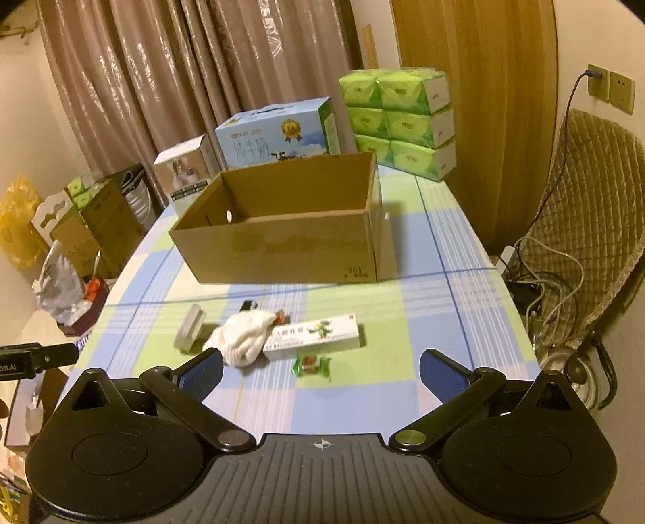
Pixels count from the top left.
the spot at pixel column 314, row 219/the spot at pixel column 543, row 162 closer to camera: the spot at pixel column 314, row 219
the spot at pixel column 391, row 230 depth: 55.0 centimetres
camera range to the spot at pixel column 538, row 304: 69.2 centimetres
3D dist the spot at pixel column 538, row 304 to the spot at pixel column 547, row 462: 86.2 centimetres
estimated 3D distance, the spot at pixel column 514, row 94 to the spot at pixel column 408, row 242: 60.2 centimetres
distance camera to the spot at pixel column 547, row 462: 4.0 centimetres
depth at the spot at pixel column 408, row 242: 51.9 centimetres
